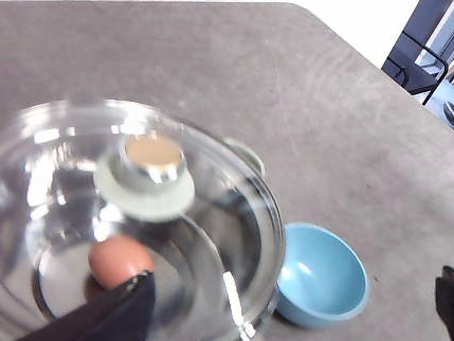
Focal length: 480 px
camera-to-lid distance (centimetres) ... 42
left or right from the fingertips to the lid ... left
